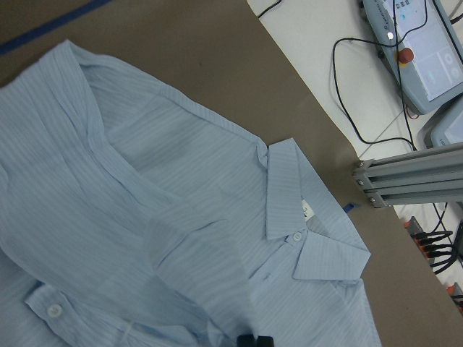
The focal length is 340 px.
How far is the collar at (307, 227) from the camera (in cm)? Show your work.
Real span ≈ 18.1 cm
Edge pixels: (267, 167), (342, 280)
Apparent span = sqrt((342 - 267)^2 + (280 - 167)^2) = 136 px
Distance from the camera = focal length * real span / apparent span = 340 * 18.1 / 136 = 45.3 cm
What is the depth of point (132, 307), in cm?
34.2
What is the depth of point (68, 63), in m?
0.35
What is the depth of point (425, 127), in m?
0.72
